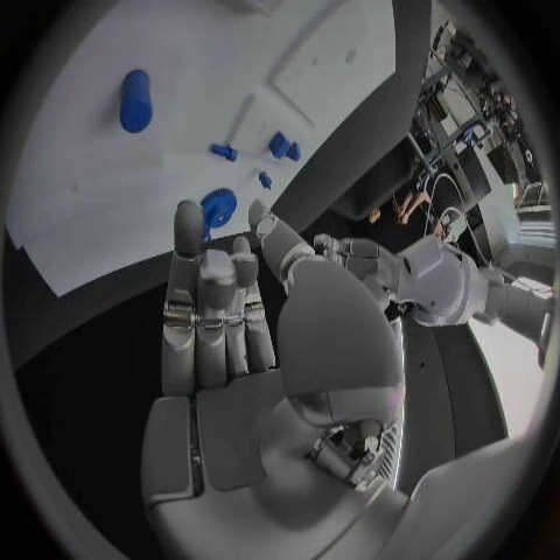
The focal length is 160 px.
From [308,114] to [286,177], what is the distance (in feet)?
0.396

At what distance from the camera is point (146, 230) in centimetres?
15.4

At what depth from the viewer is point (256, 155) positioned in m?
0.180

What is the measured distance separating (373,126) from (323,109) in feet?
0.709

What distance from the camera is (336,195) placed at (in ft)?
1.974

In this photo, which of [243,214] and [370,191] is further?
[370,191]

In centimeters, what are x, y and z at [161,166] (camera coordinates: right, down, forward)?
(-10.7, -8.6, 11.0)

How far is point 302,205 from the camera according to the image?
477mm

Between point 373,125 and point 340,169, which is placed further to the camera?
point 340,169

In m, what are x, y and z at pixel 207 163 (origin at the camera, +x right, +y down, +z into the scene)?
(-0.075, -0.103, 0.146)

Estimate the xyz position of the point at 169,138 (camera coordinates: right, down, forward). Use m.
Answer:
(-0.090, -0.097, 0.095)

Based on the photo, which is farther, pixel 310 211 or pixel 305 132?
pixel 310 211

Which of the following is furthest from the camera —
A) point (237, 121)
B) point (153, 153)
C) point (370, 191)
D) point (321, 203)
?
point (370, 191)

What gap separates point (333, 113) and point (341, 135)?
8.8cm

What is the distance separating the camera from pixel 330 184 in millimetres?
454

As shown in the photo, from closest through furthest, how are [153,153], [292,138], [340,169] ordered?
1. [153,153]
2. [292,138]
3. [340,169]

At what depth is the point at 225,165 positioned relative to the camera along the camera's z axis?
6.49 inches

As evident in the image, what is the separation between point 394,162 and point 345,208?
0.581m

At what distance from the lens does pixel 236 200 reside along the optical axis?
0.220 m

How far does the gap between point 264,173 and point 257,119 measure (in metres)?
0.072

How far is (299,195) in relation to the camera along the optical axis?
0.391m

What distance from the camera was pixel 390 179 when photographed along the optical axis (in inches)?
41.50

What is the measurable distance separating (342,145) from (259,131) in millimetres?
234
